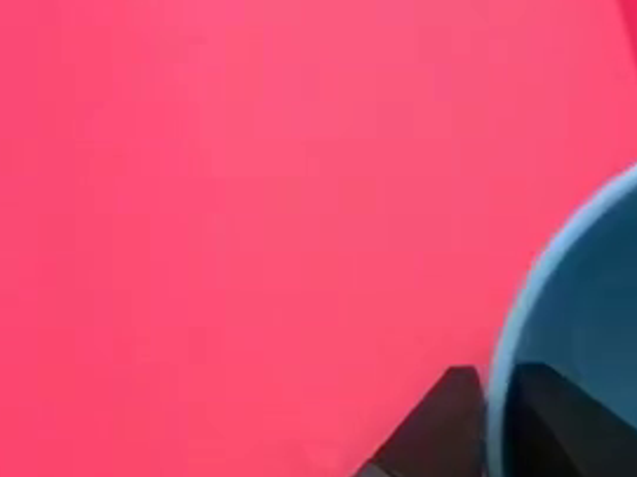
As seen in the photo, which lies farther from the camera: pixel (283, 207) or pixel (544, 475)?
pixel (283, 207)
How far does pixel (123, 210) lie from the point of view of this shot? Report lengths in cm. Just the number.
21.5
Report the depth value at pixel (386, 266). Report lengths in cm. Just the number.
20.4
